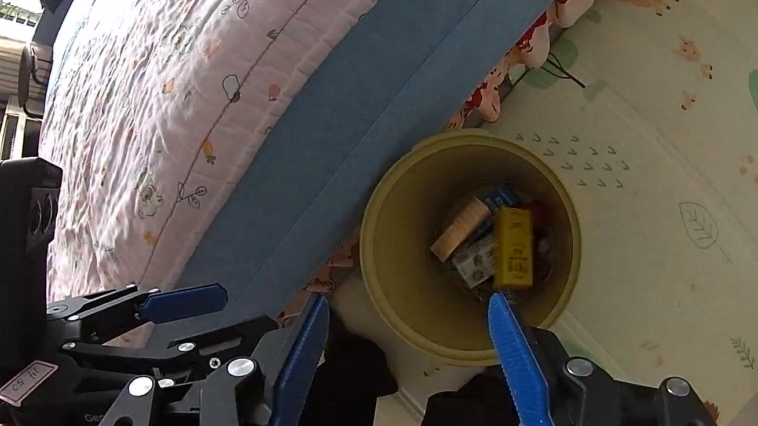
To be horizontally centred in the photo, the small yellow box at column 515, row 224 would need to move left.
Toward the small yellow box at column 515, row 224, the yellow-green bin at column 414, row 295 needs a camera-frame move of 159 millimeters right, 107 millimeters up and 14 millimeters forward.
